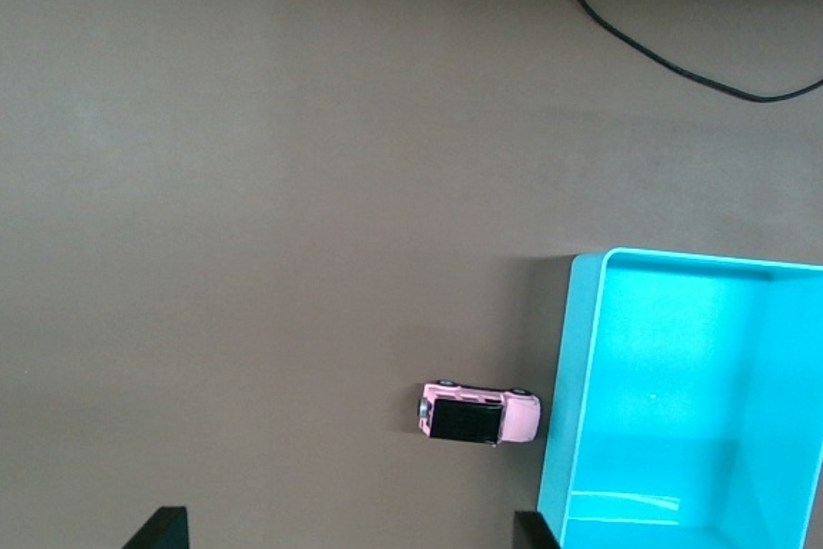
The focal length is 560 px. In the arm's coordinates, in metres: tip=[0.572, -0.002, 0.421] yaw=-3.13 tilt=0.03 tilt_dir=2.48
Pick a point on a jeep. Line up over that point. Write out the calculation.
Jeep: at (482, 413)
Spot straight below the gripper: (367, 322)
Error right in the image ≈ 0.115 m
Error up in the image ≈ -0.089 m
Image right, in the arm's axes = (cos(yaw), sin(yaw)) = (cos(-3.13), sin(-3.13)) = (-1.000, -0.012)
Image up, in the arm's axes = (-sin(yaw), cos(yaw)) = (0.012, -1.000)
Move = error right * image right + error up * image up = 0.115 * (-1.000, -0.012) + (-0.089) * (0.012, -1.000) = (-0.116, 0.088) m
Goal = tip + move = (0.572, -0.002) + (-0.116, 0.088) = (0.456, 0.086) m
Length of the move = sqrt((-0.116)^2 + 0.088^2) = 0.146 m
Lined up to begin with (within 0.02 m)? 0.146 >= 0.02, so no
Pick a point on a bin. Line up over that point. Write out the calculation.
Bin: at (566, 389)
Spot straight below the gripper: (367, 322)
Error right in the image ≈ 0.197 m
Error up in the image ≈ -0.063 m
Image right, in the arm's axes = (cos(yaw), sin(yaw)) = (cos(-3.13), sin(-3.13)) = (-1.000, -0.012)
Image up, in the arm's axes = (-sin(yaw), cos(yaw)) = (0.012, -1.000)
Move = error right * image right + error up * image up = 0.197 * (-1.000, -0.012) + (-0.063) * (0.012, -1.000) = (-0.198, 0.061) m
Goal = tip + move = (0.572, -0.002) + (-0.198, 0.061) = (0.374, 0.059) m
Length of the move = sqrt((-0.198)^2 + 0.061^2) = 0.207 m
Lined up to begin with (within 0.02 m)? 0.207 >= 0.02, so no
